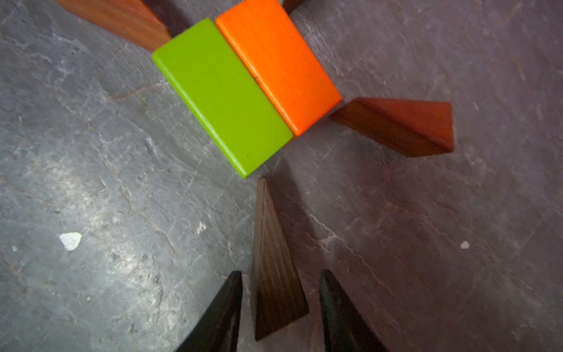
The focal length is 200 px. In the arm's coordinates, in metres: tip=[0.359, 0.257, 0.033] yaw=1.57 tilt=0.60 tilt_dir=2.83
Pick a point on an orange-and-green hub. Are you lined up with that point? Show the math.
Orange-and-green hub: pixel (222, 97)
Where the gripper would land if lowered straight down: (279, 285)
Error right in the image ≈ -0.029 m
Error up in the image ≈ 0.078 m
Image right, in the arm's axes = (cos(yaw), sin(yaw)) = (cos(1.57), sin(1.57)) = (0.001, 1.000)
Image up, in the arm's axes = (-sin(yaw), cos(yaw)) = (-1.000, 0.001)
Move = error right × image right + error up × image up = -0.029 × (0.001, 1.000) + 0.078 × (-1.000, 0.001) = (-0.078, -0.029) m
Target = tip + move = (0.359, 0.257) + (-0.078, -0.029) = (0.281, 0.228) m
Length of the move = √((-0.078)² + (-0.029)²) = 0.083 m
Lined up (within 0.02 m)? 0.083 ≥ 0.02, so no
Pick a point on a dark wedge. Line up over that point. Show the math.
Dark wedge: pixel (271, 238)
Where the gripper would land if lowered straight down: (279, 285)
Error right in the image ≈ -0.006 m
Error up in the image ≈ 0.022 m
Image right, in the arm's axes = (cos(yaw), sin(yaw)) = (cos(1.57), sin(1.57)) = (0.001, 1.000)
Image up, in the arm's axes = (-sin(yaw), cos(yaw)) = (-1.000, 0.001)
Move = error right × image right + error up × image up = -0.006 × (0.001, 1.000) + 0.022 × (-1.000, 0.001) = (-0.022, -0.006) m
Target = tip + move = (0.359, 0.257) + (-0.022, -0.006) = (0.337, 0.251) m
Length of the move = √((-0.022)² + (-0.006)²) = 0.023 m
Lined up to begin with (within 0.02 m)? 0.023 ≥ 0.02, so no
